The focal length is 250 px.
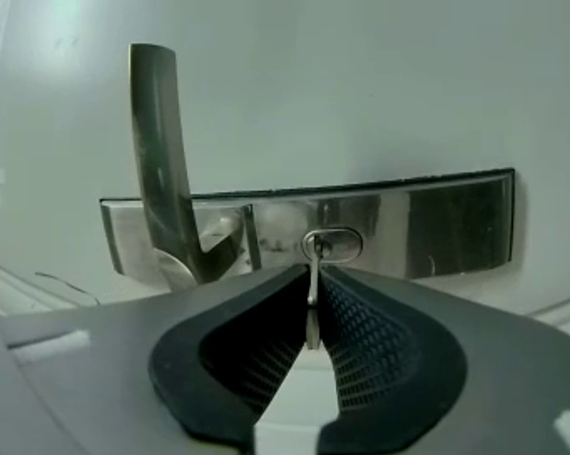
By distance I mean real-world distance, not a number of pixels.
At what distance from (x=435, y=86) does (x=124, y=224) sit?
24.4 centimetres

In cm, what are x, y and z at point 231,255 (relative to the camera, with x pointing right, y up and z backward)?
(-3.6, -1.9, -17.5)

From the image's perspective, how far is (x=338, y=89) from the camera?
0.430 ft

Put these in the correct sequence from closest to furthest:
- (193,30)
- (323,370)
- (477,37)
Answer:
(477,37), (193,30), (323,370)

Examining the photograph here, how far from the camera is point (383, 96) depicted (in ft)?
0.41

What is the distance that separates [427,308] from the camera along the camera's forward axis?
0.08 m

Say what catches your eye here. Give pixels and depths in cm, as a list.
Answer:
- steel lock plate (440, 223): 14.0 cm
- lever handle (162, 166): 11.8 cm
- keyhole (333, 245): 16.0 cm
- thin silver key (315, 295): 11.3 cm

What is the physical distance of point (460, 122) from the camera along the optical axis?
0.398 ft

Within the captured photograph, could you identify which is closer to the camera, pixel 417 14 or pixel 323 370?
pixel 417 14

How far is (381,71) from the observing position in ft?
0.40

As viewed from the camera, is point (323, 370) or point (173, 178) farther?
point (323, 370)

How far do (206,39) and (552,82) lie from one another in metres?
0.24

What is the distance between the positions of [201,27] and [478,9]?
190 millimetres

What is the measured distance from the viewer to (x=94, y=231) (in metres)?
0.22

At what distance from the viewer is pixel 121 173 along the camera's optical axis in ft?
0.62

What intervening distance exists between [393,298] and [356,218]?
2.85 inches

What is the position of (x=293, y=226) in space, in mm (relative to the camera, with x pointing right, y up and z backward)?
(5, 0, -160)

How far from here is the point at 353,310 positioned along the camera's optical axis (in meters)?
0.09
